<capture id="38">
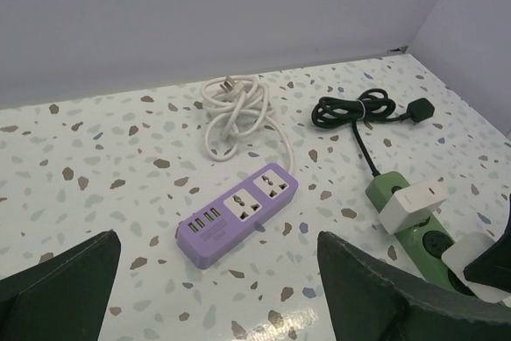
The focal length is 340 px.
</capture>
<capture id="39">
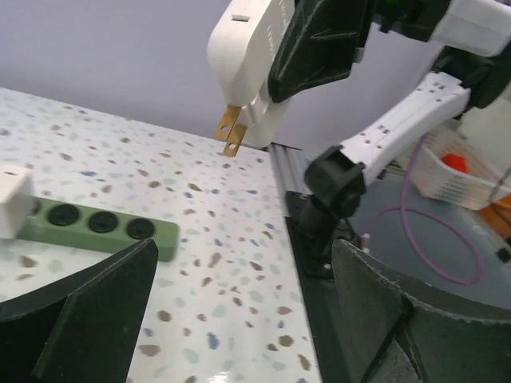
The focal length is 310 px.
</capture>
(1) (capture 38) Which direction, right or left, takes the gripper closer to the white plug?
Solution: right
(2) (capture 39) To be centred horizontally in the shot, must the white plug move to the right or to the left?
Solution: right
